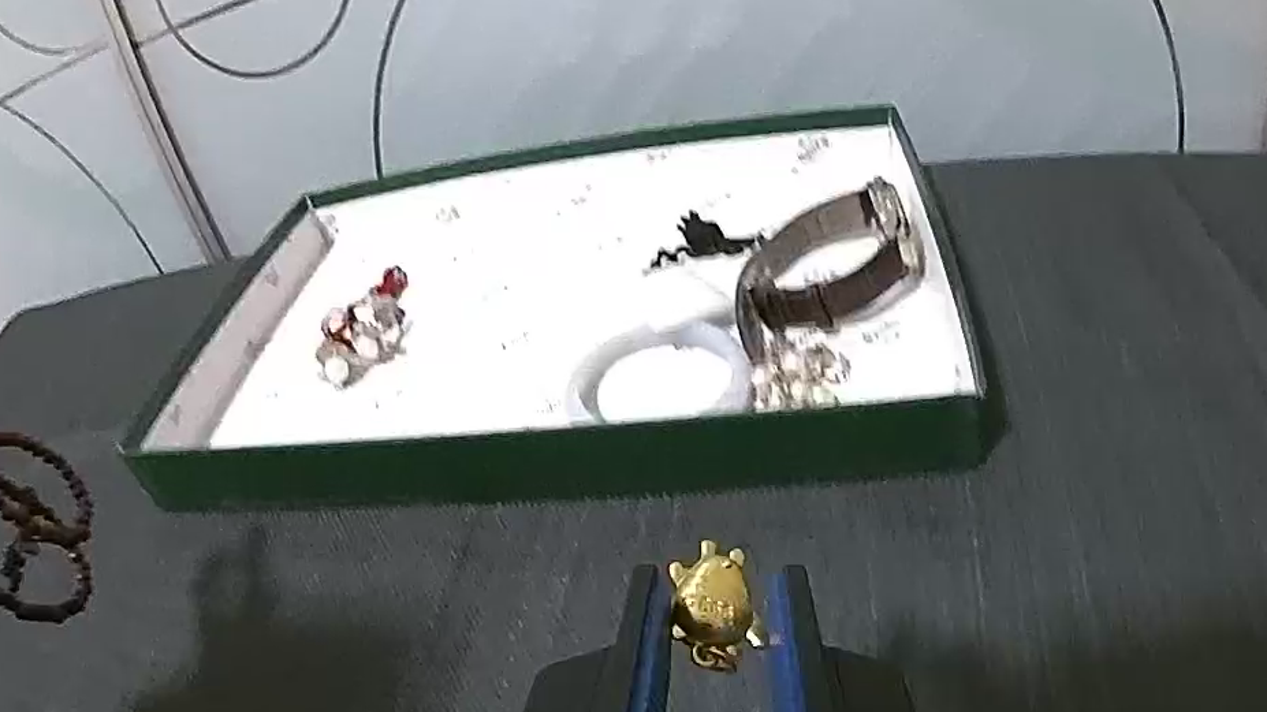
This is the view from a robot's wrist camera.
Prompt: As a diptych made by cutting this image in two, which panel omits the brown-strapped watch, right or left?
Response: left

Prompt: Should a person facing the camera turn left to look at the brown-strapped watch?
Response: yes

